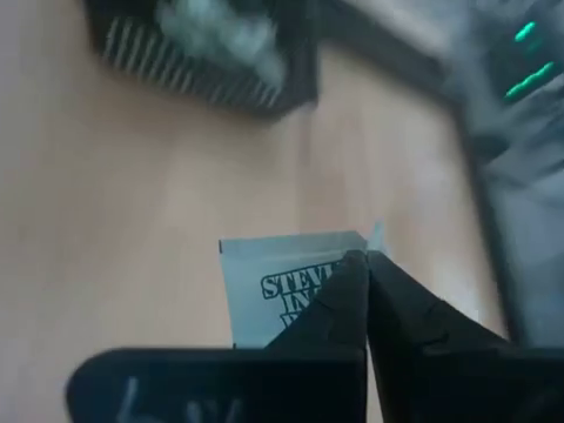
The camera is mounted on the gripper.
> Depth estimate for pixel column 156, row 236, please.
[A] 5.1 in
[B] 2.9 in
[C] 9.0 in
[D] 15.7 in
C
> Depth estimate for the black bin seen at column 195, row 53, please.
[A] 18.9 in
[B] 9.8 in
B
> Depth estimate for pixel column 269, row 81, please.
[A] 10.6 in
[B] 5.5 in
A
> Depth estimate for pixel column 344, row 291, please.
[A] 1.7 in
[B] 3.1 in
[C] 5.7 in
B
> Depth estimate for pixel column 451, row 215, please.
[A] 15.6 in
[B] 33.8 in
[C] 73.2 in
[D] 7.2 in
A
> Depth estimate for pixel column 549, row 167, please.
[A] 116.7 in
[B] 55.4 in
A
